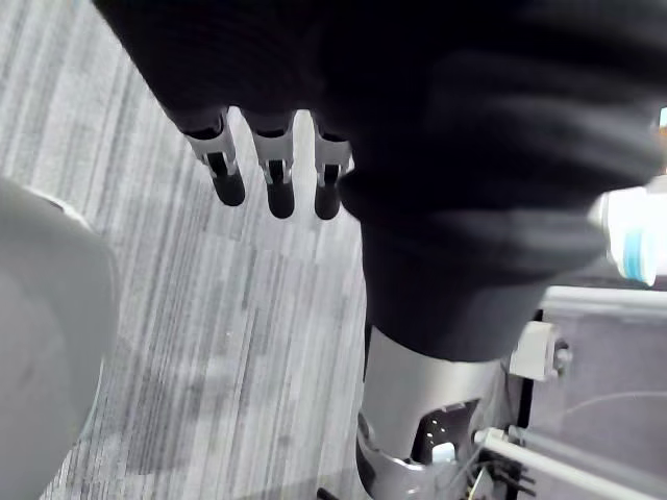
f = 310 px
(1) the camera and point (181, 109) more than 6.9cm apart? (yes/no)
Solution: Yes.
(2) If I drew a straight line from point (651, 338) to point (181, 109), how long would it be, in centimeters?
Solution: 188.7cm.
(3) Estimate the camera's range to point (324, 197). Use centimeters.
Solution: 16.6cm.
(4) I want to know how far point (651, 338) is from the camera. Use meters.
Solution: 1.327m.
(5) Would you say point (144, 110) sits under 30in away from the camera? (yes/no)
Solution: Yes.
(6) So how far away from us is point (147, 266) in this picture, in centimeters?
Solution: 55.1cm.
